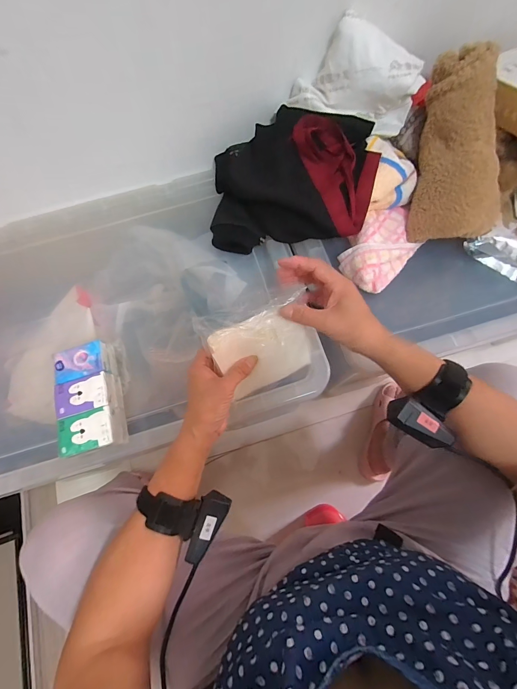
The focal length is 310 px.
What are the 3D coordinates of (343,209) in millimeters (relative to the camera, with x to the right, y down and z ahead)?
(137, -217, 490)

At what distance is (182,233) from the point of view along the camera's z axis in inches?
23.38

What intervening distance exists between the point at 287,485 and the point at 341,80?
2.795 ft

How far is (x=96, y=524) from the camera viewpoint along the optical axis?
34.7 cm

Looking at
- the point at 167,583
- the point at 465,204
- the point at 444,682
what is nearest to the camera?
the point at 444,682

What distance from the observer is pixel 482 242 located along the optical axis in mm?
517

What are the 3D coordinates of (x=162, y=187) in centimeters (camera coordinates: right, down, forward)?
(-18.9, -31.0, 60.5)

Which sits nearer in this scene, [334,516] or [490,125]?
[490,125]

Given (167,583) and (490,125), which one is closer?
(167,583)

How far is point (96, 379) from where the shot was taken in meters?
0.444

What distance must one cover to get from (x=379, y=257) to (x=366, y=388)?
411mm

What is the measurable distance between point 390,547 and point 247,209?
1.831ft

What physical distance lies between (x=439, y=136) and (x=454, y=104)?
0.039m

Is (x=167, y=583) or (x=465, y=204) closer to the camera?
(x=167, y=583)

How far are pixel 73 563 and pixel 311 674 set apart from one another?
257 millimetres

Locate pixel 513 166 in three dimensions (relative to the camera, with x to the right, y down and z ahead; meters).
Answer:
(0.428, -0.299, 0.513)

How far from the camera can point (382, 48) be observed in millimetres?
442

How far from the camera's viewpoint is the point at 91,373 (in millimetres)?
447

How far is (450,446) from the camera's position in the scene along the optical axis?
0.334 metres

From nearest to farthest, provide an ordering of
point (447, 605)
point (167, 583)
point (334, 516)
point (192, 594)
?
point (447, 605)
point (167, 583)
point (192, 594)
point (334, 516)

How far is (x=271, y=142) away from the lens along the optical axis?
49.8 cm

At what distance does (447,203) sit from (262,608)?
57.6cm

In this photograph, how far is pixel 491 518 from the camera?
1.231 feet
